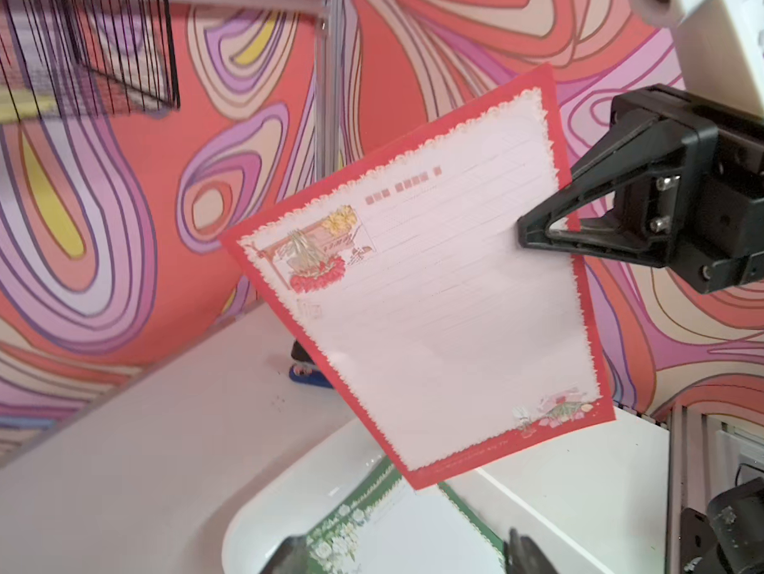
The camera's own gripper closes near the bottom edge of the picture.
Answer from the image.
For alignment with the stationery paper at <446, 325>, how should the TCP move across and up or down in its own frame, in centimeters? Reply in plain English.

It's 2.5 cm right and 2.7 cm down.

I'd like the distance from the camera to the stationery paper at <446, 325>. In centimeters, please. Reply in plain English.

Depth: 25.2 cm.

